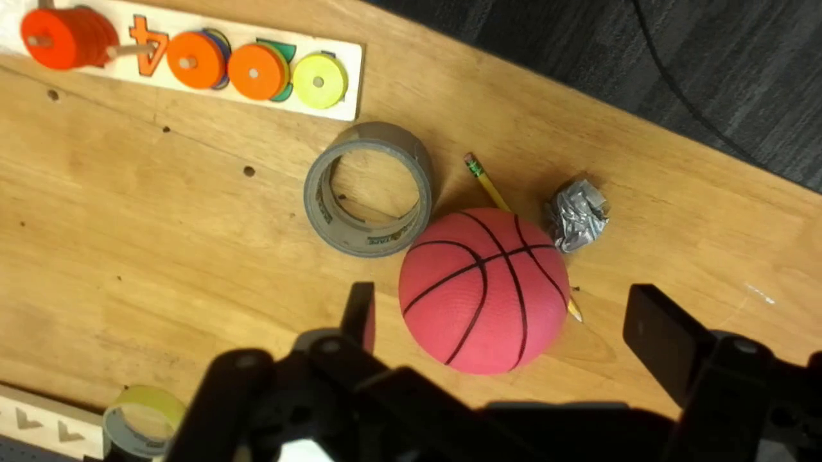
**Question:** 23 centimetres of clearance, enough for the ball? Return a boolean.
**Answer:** True

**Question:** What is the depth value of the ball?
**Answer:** 28.1 centimetres

